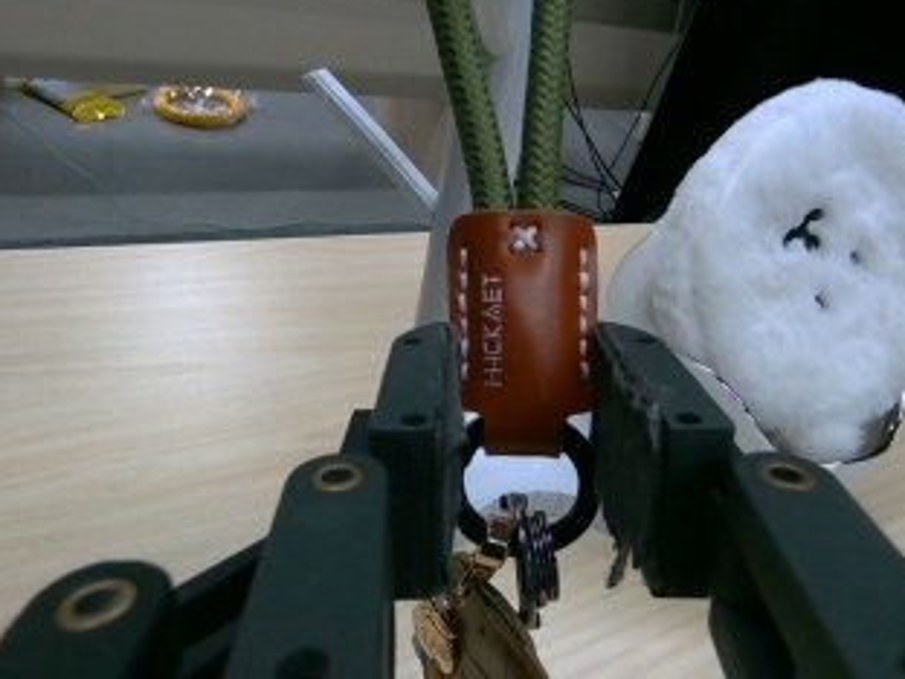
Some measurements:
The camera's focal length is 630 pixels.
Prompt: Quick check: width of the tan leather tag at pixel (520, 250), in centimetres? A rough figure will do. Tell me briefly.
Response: Just about 2 centimetres.

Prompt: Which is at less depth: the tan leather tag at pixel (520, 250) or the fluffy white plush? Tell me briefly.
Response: Closer: the tan leather tag

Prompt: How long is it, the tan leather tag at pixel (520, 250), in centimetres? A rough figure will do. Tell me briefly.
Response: Around 3 centimetres, longest side.

